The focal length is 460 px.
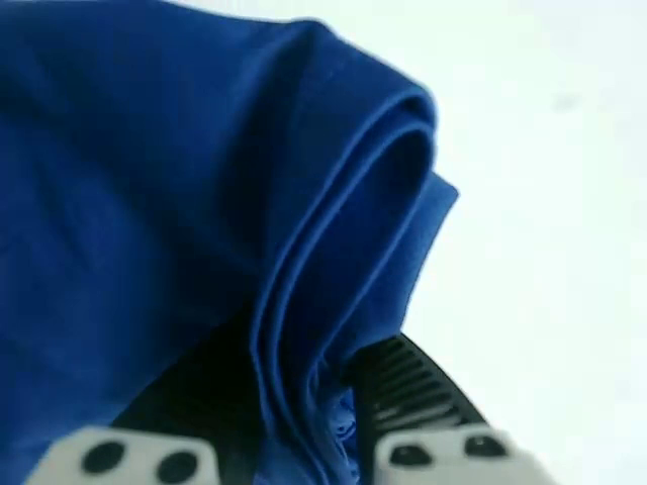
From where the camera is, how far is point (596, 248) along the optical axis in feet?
0.709

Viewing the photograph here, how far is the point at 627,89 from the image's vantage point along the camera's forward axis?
0.217 meters

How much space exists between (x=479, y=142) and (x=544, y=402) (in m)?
0.121

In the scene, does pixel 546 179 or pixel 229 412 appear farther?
pixel 546 179

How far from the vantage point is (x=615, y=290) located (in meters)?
0.221

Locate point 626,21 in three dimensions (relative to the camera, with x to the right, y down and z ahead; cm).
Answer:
(14.6, -10.1, 21.5)

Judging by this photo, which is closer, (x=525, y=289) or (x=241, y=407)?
(x=241, y=407)

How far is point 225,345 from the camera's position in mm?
108

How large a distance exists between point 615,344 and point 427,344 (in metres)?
0.102

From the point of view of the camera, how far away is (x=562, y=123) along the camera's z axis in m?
0.207

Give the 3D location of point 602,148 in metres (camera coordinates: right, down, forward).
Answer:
(0.132, -0.041, 0.215)

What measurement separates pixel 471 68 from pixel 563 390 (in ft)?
0.494

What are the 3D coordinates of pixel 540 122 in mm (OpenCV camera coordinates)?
(99, -50, 204)

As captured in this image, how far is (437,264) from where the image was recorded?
0.193 metres

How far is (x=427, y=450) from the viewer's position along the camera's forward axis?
75mm

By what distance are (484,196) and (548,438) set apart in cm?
11.5

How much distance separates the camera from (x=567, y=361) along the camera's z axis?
212mm

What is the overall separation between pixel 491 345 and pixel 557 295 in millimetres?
41

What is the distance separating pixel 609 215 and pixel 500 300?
0.071m

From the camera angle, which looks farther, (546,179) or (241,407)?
(546,179)

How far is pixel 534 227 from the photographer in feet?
0.670
